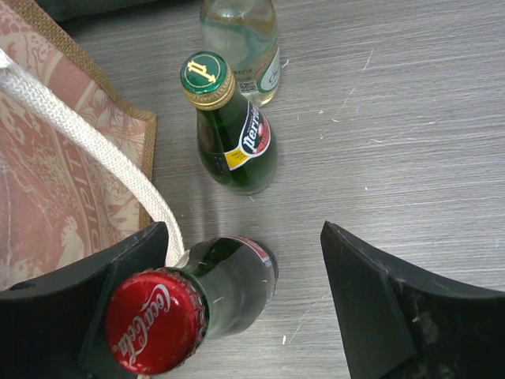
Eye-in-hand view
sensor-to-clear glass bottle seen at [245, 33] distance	23.5cm.
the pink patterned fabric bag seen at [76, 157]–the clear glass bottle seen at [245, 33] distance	15.6cm.
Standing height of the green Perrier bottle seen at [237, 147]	18.7cm.
